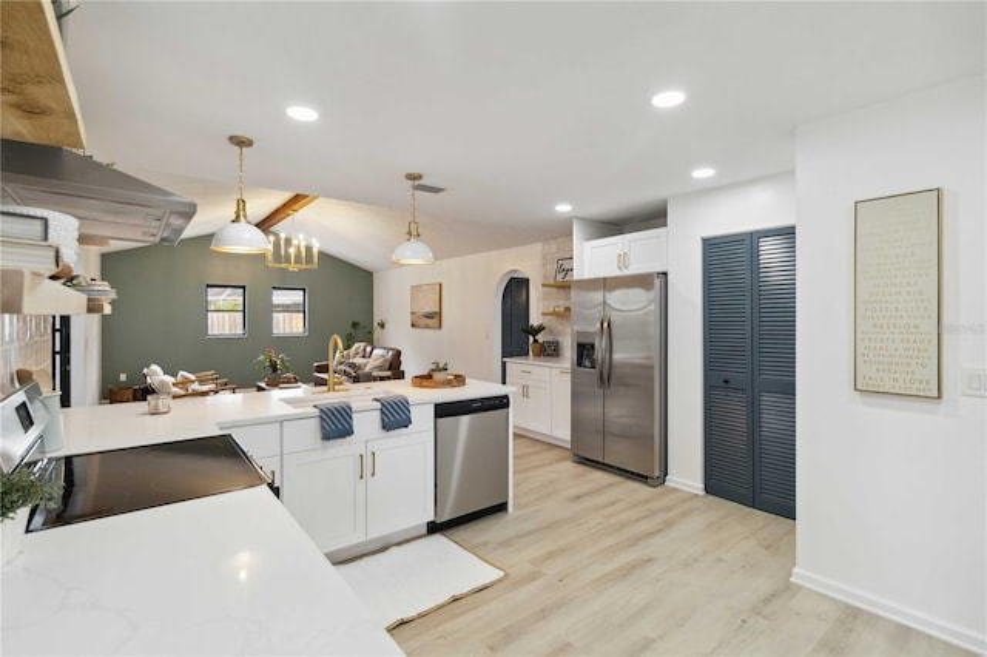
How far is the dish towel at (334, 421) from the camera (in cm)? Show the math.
Edges: (333, 402), (339, 439)
Physical span ≈ 20.6 cm
Span in the image = √((339 − 333)² + (439 − 402)²) = 37 px
Focal length ≈ 490 px
Distance = focal length × physical span ÷ span in the image = 490 × 20.6 ÷ 37 = 272.8 cm
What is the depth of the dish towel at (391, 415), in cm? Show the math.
Edges: (391, 395), (398, 430)
Physical span ≈ 20.6 cm
Span in the image = √((398 − 391)² + (430 − 395)²) = 36 px
Distance = focal length × physical span ÷ span in the image = 490 × 20.6 ÷ 36 = 280.4 cm
